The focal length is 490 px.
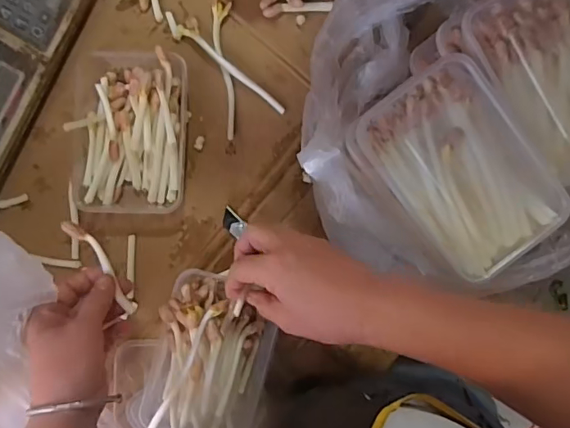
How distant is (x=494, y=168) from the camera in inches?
15.90

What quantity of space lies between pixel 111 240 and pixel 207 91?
7.68 inches

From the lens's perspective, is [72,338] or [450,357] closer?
[450,357]

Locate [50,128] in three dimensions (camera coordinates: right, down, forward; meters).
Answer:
(-0.255, -0.092, 0.531)

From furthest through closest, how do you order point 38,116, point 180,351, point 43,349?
point 38,116 > point 180,351 > point 43,349

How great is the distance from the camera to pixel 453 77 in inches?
15.54

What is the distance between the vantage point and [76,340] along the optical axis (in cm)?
39.0

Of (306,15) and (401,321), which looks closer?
(401,321)

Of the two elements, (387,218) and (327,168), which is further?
(387,218)

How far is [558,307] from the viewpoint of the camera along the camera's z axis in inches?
52.44

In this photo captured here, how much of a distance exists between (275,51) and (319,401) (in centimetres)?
36.1

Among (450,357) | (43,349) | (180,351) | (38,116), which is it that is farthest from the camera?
(38,116)

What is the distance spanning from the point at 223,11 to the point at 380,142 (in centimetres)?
25.3

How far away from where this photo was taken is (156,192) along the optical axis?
522 mm

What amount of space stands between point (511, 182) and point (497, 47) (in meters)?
0.111

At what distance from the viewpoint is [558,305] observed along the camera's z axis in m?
1.338

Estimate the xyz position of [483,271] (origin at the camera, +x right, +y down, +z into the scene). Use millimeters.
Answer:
(164, 47, 402)

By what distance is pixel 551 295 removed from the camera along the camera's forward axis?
1334 millimetres

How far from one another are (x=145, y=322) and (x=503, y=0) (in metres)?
0.463

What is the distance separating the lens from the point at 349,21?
484mm

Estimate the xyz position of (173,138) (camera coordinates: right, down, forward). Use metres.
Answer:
(-0.114, -0.077, 0.500)

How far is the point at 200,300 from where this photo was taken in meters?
0.480

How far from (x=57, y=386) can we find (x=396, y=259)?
0.329m
